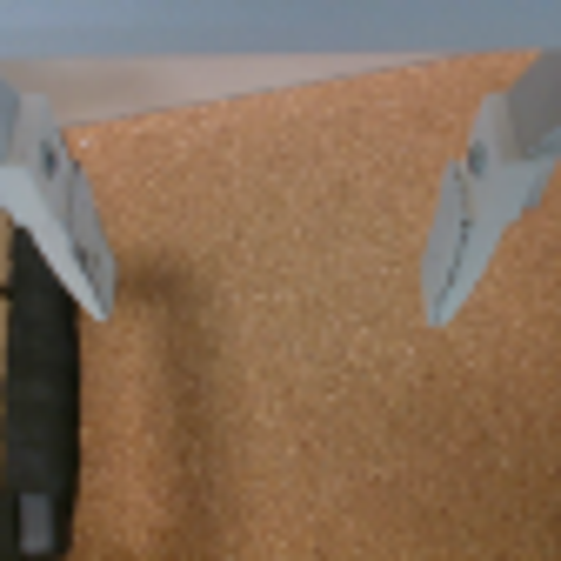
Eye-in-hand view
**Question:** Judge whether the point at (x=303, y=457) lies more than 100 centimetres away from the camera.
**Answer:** no

